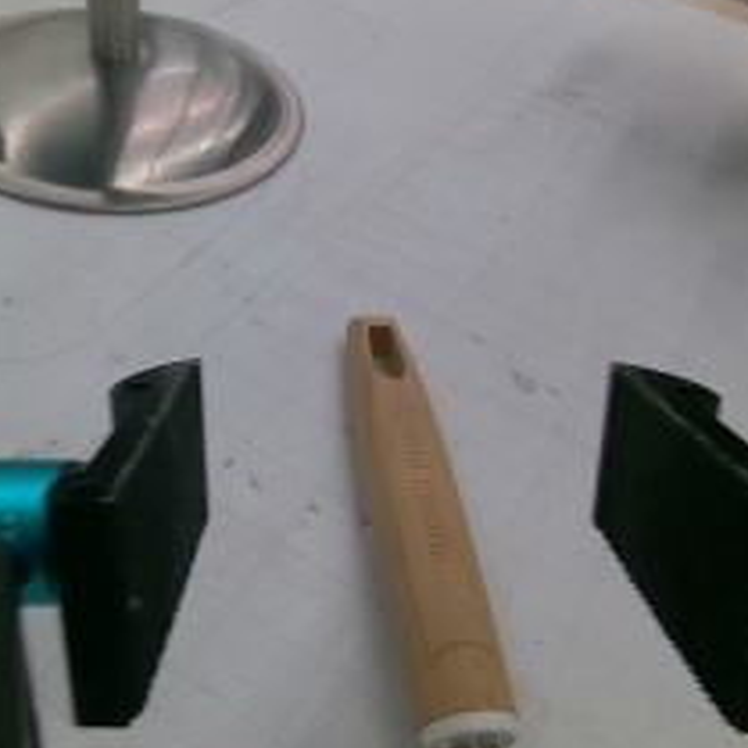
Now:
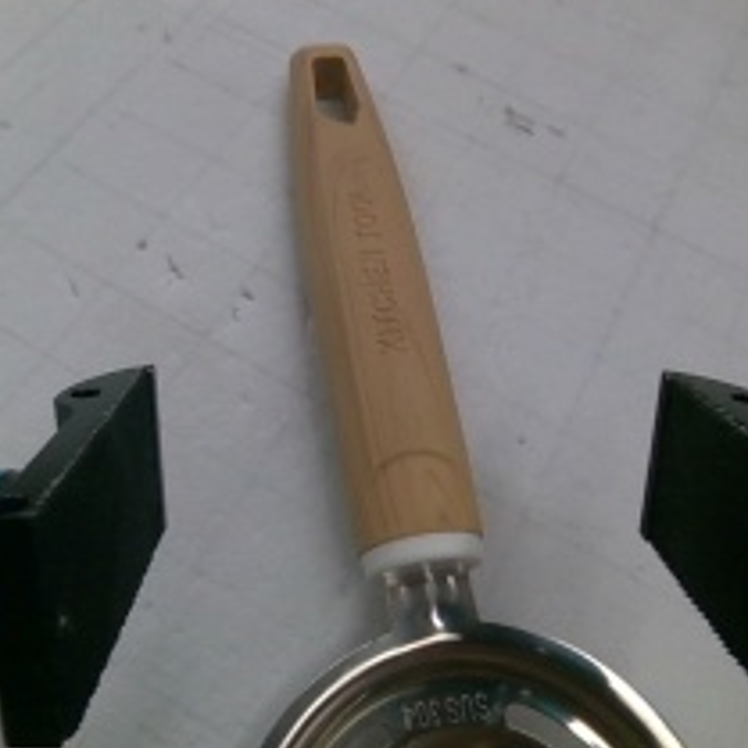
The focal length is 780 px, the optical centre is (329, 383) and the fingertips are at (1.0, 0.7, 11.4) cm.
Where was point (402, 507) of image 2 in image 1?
[455, 687]
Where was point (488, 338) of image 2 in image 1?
[509, 555]
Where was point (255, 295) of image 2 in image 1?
[320, 509]
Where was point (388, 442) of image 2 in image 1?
[442, 632]
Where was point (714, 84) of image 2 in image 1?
[671, 359]
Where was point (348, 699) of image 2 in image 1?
out of view
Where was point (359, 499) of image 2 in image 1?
[417, 681]
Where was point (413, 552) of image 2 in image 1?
[465, 726]
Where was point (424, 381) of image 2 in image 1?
[467, 585]
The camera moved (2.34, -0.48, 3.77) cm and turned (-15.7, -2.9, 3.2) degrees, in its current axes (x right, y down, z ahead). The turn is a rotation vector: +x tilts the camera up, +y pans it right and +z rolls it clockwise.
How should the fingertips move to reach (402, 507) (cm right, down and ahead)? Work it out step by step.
Same point in image 1: (455, 687)
Lens distortion: small
With the camera's turn undone = (455, 687) rotated by (15.7, 2.9, -3.2) degrees = (497, 453)
Parallax in x = 497 − 402 = 95 px
Pixels from centre = 497 − 329 = 168 px
Depth = (focal length × move right − pixels from centre × move ahead) / parallax = (780 × 2.34 − 168 × 3.77) / 95 = (1825.2 − 633.36) / 95 = 1191.84 / 95 = 12.5 cm
Right of the camera = (x − centre x) × depth / focal length = (402 − 329) × 12.5 / 780 = 1.2 cm
Down from the camera = (y − centre y) × depth / focal length = (507 − 383) × 12.5 / 780 = 2.0 cm
Offset = (right, down, depth) − fingertips = (1.2, 2.0, 12.5) − (1.0, 0.7, 11.4) = (0.2, 1.3, 1.1) cm
Would the fingertips close on that exact spot? maybe
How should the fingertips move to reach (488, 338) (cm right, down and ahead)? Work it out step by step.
Same point in image 1: (509, 555)
Lens distortion: small
With the camera's turn undone = (509, 555) rotated by (15.7, 2.9, -3.2) degrees = (551, 328)
Parallax in x = 551 − 488 = 63 px
Pixels from centre = 551 − 329 = 222 px
Depth = (focal length × move right − pixels from centre × move ahead) / parallax = (780 × 2.34 − 222 × 3.77) / 63 = (1825.2 − 836.94) / 63 = 988.26 / 63 = 15.7 cm
Right of the camera = (x − centre x) × depth / focal length = (488 − 329) × 15.7 / 780 = 3.2 cm
Down from the camera = (y − centre y) × depth / focal length = (338 − 383) × 15.7 / 780 = -0.9 cm
Offset = (right, down, depth) − fingertips = (3.2, -0.9, 15.7) − (1.0, 0.7, 11.4) = (2.2, -1.6, 4.3) cm
Would the fingertips close on that exact spot? no
